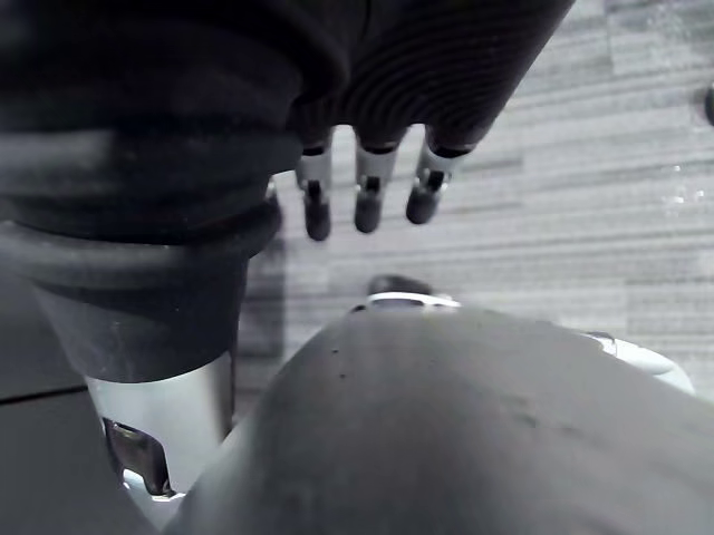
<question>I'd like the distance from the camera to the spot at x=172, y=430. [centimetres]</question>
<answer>8.4 cm</answer>
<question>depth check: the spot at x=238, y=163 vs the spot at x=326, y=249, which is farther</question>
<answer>the spot at x=326, y=249</answer>
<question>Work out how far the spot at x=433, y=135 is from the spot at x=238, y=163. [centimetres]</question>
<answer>8.1 cm</answer>
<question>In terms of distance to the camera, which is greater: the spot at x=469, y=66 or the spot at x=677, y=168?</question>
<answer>the spot at x=677, y=168</answer>
